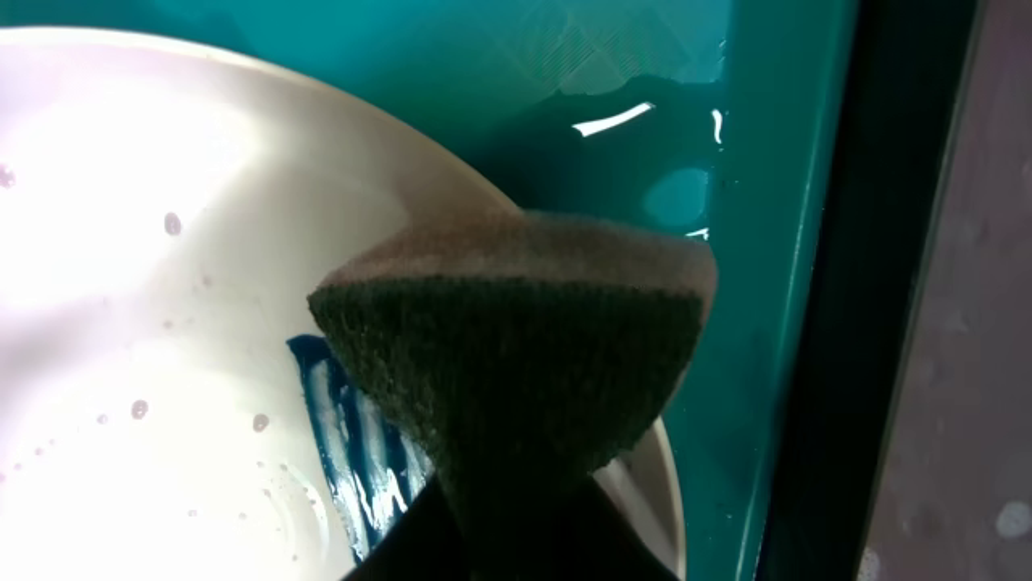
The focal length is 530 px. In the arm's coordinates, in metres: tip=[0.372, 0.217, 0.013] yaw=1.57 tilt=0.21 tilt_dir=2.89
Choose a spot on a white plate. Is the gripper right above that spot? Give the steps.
White plate: at (205, 176)
Going straight down, the gripper lands at: (510, 480)
Gap right in the picture ≈ -0.056 m
Gap up in the picture ≈ 0.054 m
Picture right, in the arm's axes = (cos(yaw), sin(yaw)) = (cos(1.57), sin(1.57)) = (0.001, 1.000)
Picture up, in the arm's axes = (-sin(yaw), cos(yaw)) = (-1.000, 0.001)
Move = gap right × picture right + gap up × picture up = -0.056 × (0.001, 1.000) + 0.054 × (-1.000, 0.001) = (-0.054, -0.056) m
Goal = tip + move = (0.372, 0.217) + (-0.054, -0.056) = (0.318, 0.161) m
Distance to move = √((-0.054)² + (-0.056)²) = 0.078 m
Lined up (within 0.02 m)? 0.078 ≥ 0.02, so no
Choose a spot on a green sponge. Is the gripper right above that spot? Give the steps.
Green sponge: at (510, 323)
Going straight down, the gripper lands at: (510, 480)
Gap right in the picture ≈ -0.001 m
Gap up in the picture ≈ 0.036 m
Picture right, in the arm's axes = (cos(yaw), sin(yaw)) = (cos(1.57), sin(1.57)) = (0.001, 1.000)
Picture up, in the arm's axes = (-sin(yaw), cos(yaw)) = (-1.000, 0.001)
Move = gap right × picture right + gap up × picture up = -0.001 × (0.001, 1.000) + 0.036 × (-1.000, 0.001) = (-0.036, -0.001) m
Goal = tip + move = (0.372, 0.217) + (-0.036, -0.001) = (0.336, 0.216) m
Distance to move = √((-0.036)² + (-0.001)²) = 0.036 m
Lined up (within 0.02 m)? 0.036 ≥ 0.02, so no
